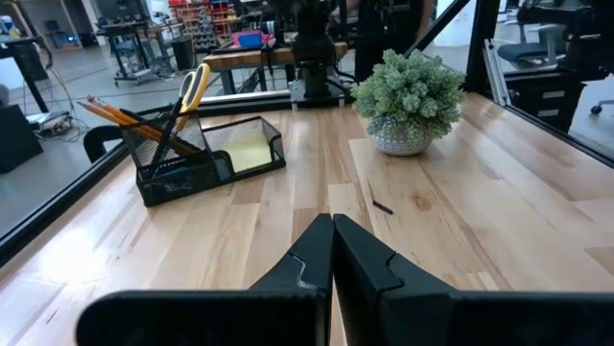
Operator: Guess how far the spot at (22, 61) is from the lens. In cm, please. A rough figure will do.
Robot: approx. 362 centimeters
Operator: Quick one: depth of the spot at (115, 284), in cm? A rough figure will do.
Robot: approx. 30 centimeters
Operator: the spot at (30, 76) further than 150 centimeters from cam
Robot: yep
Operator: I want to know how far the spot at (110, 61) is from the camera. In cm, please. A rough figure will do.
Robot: approx. 502 centimeters
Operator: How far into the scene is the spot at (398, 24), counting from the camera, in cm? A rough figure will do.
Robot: approx. 150 centimeters
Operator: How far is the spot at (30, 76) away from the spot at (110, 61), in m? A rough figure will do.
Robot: approx. 1.46 meters
